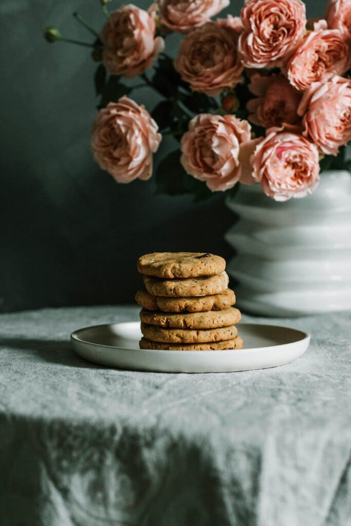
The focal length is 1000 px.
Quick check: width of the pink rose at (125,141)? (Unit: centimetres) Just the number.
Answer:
6.5
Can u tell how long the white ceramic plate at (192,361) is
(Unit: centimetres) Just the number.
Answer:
16.9
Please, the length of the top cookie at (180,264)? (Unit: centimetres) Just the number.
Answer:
6.5
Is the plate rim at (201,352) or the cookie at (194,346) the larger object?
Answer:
plate rim
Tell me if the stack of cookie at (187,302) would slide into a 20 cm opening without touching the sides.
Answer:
Yes.
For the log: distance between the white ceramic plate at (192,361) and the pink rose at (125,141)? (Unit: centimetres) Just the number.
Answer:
28.7
